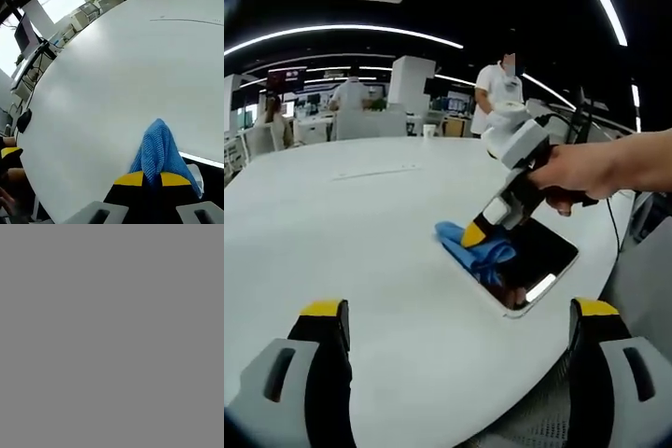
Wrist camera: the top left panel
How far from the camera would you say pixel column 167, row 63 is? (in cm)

18.8 cm.

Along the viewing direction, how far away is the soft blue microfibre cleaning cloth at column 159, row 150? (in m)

0.097 m.

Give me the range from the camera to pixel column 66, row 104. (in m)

0.274 m.

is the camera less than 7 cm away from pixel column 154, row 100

No.

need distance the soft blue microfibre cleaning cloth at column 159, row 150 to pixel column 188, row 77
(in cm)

12.5 cm.

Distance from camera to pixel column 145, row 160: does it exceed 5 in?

No.

